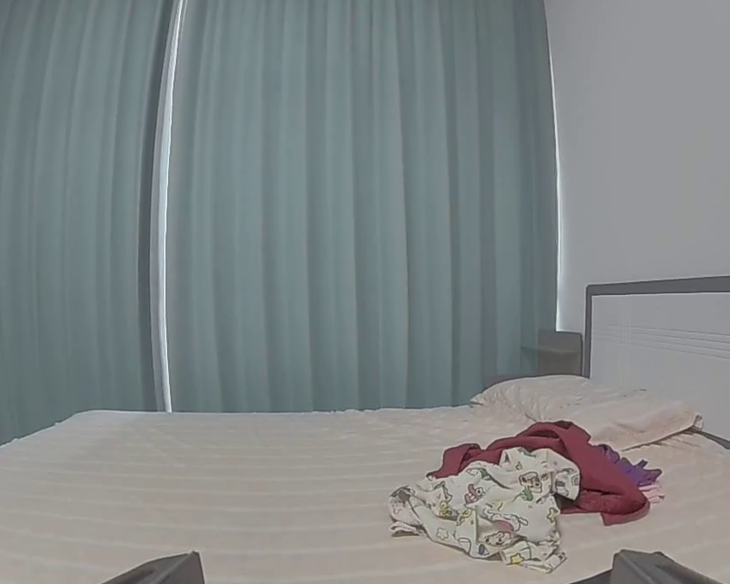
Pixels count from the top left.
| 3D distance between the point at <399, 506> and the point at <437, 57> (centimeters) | 196.5 |
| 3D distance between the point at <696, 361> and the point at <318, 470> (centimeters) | 105.3 |
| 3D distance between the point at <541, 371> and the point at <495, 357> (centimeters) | 22.5 |
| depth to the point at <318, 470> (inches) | 38.7 |
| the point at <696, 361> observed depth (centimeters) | 102.8 |
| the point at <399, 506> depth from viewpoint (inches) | 27.9 |
